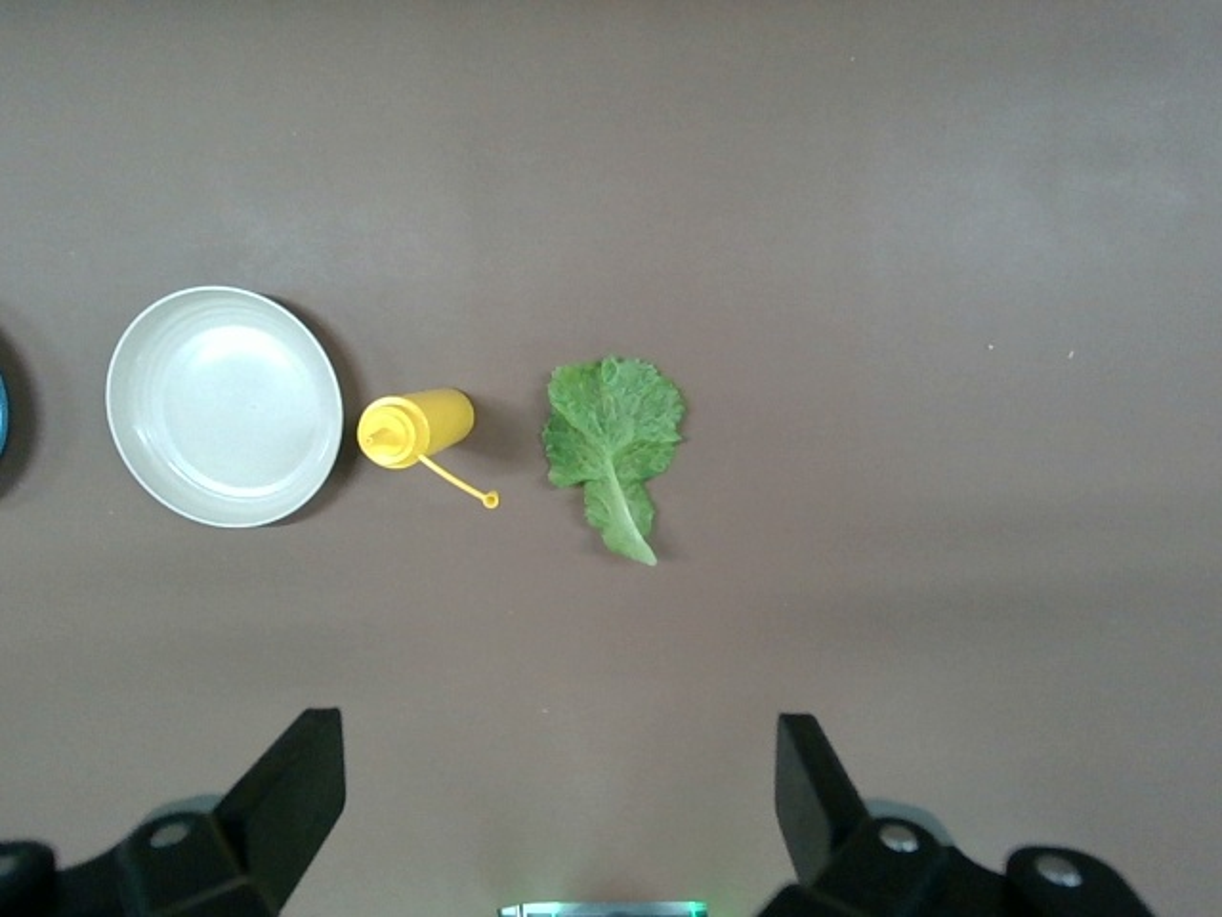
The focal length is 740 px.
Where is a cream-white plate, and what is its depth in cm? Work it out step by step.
Position in the image: (222, 390)
Opposite edges: (223, 287), (223, 526)
Size in pixels = 526 − 287 = 239 px
Physical size ≈ 19.9 cm
Depth = focal length × physical size / size in pixels = 740 × 19.9 / 239 = 61.6 cm
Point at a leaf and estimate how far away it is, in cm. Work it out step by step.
Position in the image: (613, 438)
Opposite edges: (599, 530), (621, 360)
Size in pixels = √((621 − 599)² + (530 − 360)²) = 171 px
Physical size ≈ 14.1 cm
Depth = focal length × physical size / size in pixels = 740 × 14.1 / 171 = 61.0 cm
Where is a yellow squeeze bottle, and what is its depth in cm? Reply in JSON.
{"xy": [405, 428], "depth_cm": 47.5}
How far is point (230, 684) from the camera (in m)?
0.673
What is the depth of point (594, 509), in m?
0.610
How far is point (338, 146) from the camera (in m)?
0.589
